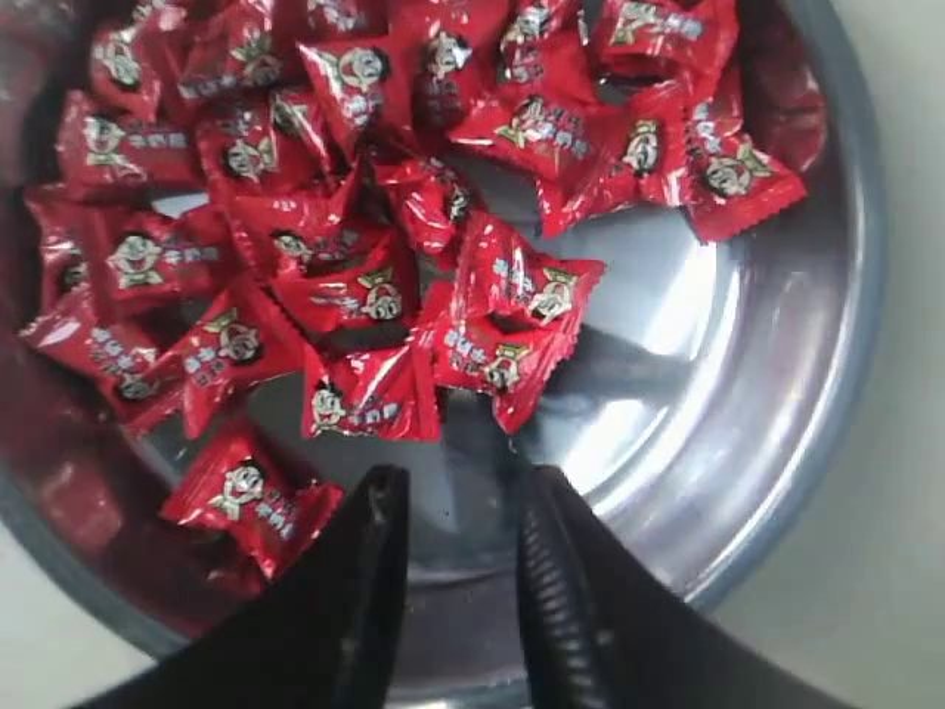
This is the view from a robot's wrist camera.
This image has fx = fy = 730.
Along the approach axis only, how far from the fingertips to the steel bowl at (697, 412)?
Answer:
3.0 in more.
Does the TCP fall short of the red candy at (375, 392) after 6 in along its heading?
Answer:
No
What side-to-side motion aligns the claw with the steel bowl?
Answer:
I'd say 2.5 in to the right.
Is the red candy at (375, 392) to your left, gripper-wise?
Answer:
Yes
